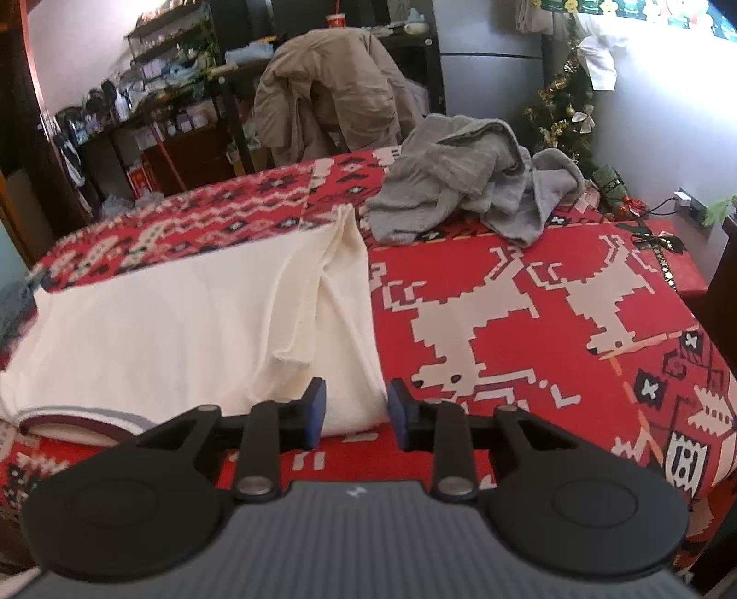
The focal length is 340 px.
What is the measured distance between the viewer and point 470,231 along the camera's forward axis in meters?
0.290

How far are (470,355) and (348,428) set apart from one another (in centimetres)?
8.4

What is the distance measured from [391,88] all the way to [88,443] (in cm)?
109.2

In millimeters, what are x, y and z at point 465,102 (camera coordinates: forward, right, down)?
(1276, 494, -889)

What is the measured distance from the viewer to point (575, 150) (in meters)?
1.069

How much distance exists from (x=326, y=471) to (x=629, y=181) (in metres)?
1.366

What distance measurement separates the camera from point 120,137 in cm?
179.8

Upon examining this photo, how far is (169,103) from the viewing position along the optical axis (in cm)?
142.2

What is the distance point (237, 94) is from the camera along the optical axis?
148.3 centimetres

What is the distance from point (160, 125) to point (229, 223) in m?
1.675

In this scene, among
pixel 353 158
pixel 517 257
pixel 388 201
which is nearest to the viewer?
pixel 517 257

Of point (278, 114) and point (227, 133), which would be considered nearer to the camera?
point (278, 114)

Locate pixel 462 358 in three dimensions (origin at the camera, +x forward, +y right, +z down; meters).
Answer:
(0.192, 0.063, 0.033)

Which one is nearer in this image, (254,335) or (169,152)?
(254,335)

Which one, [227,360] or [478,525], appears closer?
[478,525]

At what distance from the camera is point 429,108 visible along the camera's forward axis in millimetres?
1357

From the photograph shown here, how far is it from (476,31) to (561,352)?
1.532 meters

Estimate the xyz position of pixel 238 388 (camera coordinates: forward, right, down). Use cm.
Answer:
(17.1, -6.1, 4.6)

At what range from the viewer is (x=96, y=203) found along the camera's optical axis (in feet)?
5.653

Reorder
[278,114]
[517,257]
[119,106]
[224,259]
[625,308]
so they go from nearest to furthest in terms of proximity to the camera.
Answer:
[625,308]
[517,257]
[224,259]
[278,114]
[119,106]

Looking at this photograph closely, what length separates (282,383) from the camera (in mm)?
170

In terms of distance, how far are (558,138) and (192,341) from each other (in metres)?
1.416

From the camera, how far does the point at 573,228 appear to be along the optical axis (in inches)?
10.52
